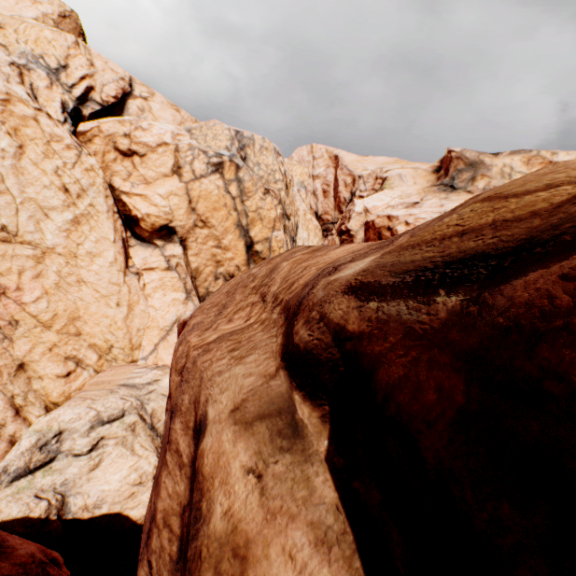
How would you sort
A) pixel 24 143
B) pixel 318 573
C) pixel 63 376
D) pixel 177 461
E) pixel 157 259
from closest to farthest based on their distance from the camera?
pixel 318 573 < pixel 177 461 < pixel 63 376 < pixel 24 143 < pixel 157 259

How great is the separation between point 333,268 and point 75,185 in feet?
71.4

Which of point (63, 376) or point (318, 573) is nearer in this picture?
point (318, 573)

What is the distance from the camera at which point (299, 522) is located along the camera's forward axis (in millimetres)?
2688

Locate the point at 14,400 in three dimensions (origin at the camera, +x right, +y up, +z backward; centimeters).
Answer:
(-1266, -521, -1398)

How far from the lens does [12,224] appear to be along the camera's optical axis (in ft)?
53.4

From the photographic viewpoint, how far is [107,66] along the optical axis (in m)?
24.2

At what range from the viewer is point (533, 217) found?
222cm

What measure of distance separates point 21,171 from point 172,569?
21.2 metres

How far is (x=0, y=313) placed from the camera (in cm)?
1489

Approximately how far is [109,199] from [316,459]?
24.5 metres

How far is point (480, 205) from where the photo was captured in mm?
2938

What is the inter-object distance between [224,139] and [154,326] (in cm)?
1861

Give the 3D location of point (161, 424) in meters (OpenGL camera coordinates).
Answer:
(-6.69, -7.17, -15.87)

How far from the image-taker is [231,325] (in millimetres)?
6151

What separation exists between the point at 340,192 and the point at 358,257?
39.8 metres

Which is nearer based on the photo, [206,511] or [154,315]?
[206,511]

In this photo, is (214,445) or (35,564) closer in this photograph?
(214,445)

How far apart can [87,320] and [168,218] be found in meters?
9.87

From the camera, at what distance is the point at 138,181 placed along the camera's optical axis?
23804 millimetres

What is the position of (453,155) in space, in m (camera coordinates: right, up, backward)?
(18.96, 15.25, -34.00)

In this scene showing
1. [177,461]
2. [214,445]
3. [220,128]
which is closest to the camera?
[214,445]

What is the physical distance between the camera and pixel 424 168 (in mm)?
37914
